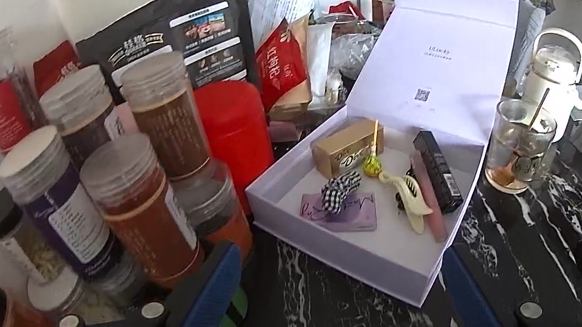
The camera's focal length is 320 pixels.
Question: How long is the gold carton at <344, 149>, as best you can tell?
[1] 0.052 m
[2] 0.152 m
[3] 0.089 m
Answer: [3]

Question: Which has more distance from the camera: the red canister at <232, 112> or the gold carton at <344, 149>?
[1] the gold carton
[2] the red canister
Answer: [1]

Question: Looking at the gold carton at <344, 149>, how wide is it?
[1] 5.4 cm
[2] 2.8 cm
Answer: [1]

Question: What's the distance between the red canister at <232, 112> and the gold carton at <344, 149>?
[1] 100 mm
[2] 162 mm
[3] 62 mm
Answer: [2]

